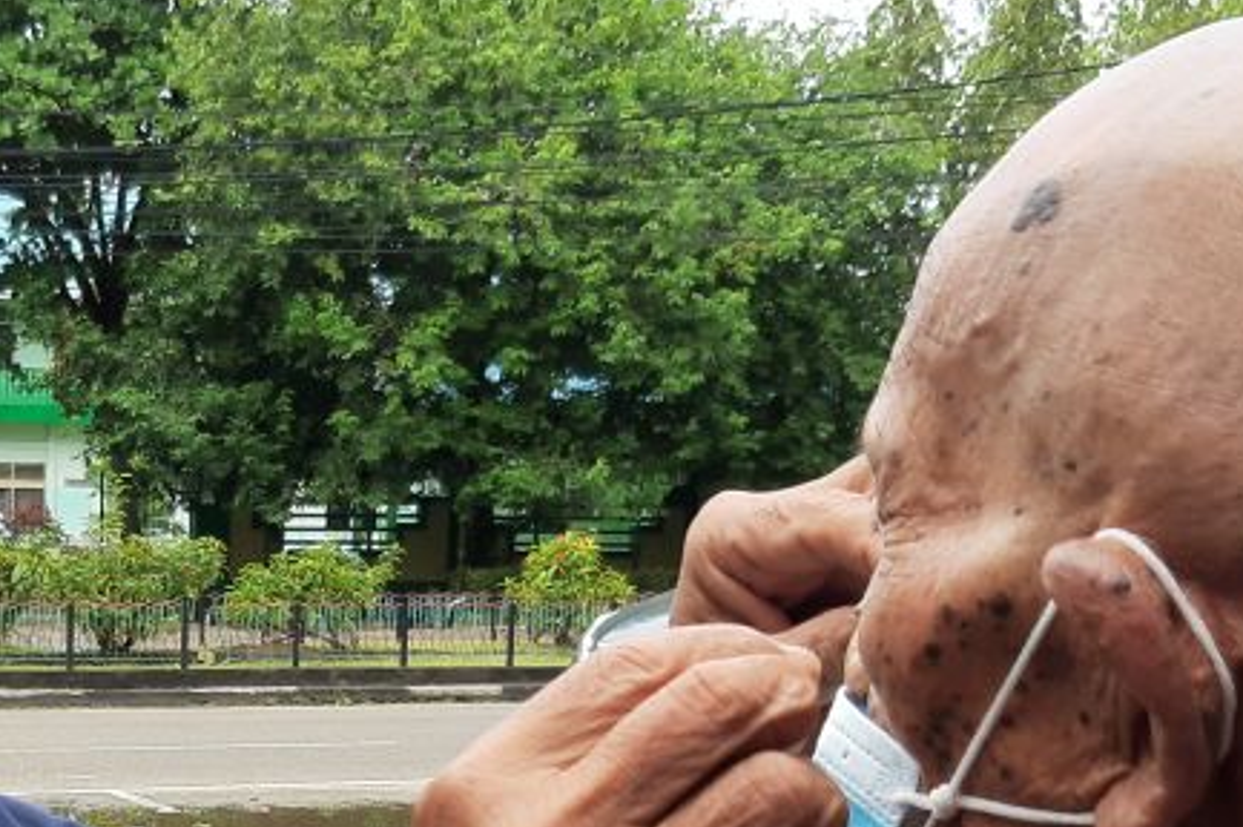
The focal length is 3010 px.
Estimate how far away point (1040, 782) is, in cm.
70.3
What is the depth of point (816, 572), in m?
0.852
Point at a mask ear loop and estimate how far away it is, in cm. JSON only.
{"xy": [1009, 696], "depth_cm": 69.8}
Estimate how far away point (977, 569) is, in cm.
69.6
